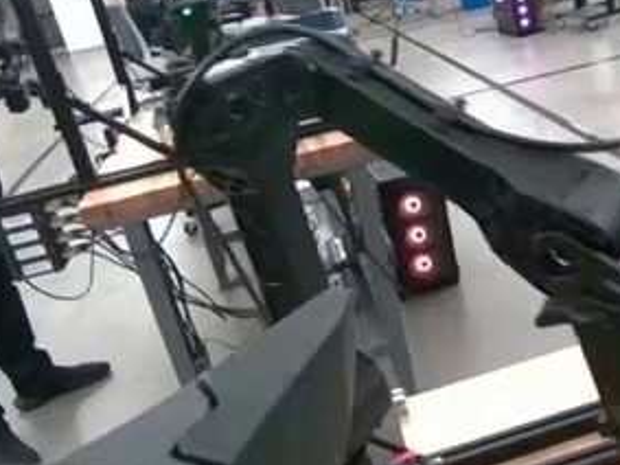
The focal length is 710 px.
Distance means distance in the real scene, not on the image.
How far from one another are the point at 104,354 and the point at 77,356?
10.9cm

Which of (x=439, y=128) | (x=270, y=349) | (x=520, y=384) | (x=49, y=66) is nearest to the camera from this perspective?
(x=270, y=349)

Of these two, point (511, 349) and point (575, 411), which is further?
point (511, 349)

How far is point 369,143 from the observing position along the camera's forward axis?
437 millimetres

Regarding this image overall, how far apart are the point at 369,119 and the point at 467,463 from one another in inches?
14.65

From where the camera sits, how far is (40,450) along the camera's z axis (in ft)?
7.70

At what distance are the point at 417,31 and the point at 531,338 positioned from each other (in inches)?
195.28

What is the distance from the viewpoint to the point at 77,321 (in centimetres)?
313.7

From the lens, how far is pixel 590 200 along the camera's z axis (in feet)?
1.21

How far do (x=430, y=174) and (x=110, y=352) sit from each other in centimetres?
256.7

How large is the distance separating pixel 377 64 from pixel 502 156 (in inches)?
4.14

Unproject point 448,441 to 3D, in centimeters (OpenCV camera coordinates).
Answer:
(13.8, 20.6, 69.5)

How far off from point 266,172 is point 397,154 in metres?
0.11

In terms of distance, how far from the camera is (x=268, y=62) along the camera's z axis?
1.508 ft

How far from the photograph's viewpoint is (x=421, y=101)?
427mm

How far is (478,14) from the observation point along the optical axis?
6308 mm

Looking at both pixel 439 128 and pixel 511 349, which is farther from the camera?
pixel 511 349

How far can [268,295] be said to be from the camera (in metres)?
0.55

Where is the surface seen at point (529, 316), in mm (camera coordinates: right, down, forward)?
(724, 279, 2269)

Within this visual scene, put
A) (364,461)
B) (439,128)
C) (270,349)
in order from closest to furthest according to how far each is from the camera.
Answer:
(270,349) → (439,128) → (364,461)

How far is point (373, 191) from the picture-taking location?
6.860ft

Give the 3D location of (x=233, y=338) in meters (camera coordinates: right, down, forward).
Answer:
(-0.217, 0.318, 2.239)

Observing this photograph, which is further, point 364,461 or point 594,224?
point 364,461
